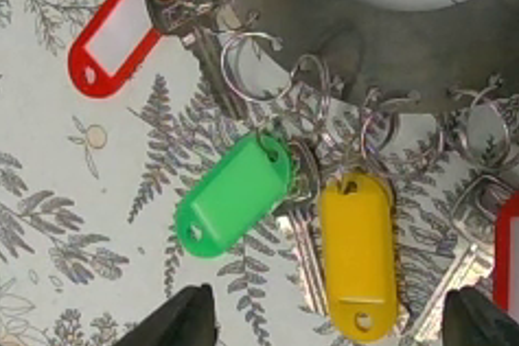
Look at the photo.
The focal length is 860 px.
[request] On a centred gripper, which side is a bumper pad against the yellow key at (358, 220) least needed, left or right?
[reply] Left
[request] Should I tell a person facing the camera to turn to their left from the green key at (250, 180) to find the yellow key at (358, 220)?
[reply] Yes
